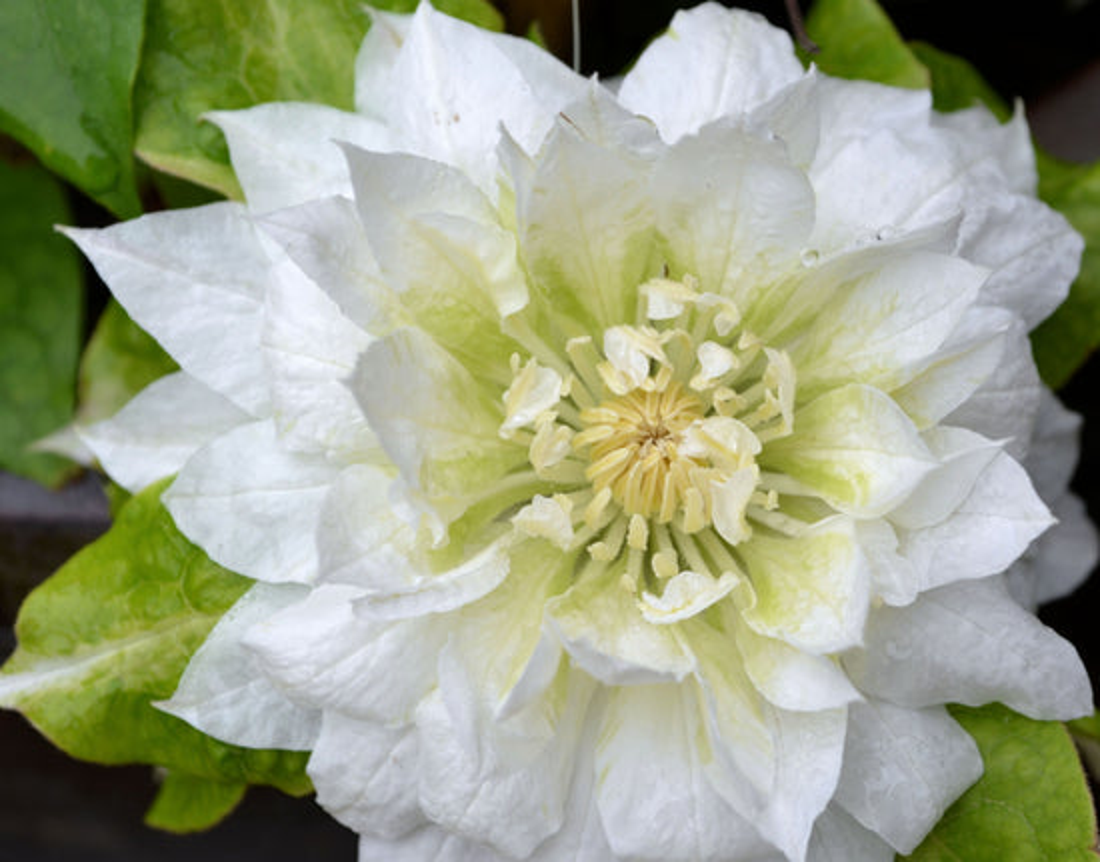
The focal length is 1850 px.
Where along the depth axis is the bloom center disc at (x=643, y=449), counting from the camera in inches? 8.7
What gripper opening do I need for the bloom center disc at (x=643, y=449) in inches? 0.6
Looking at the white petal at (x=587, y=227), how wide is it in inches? 0.6
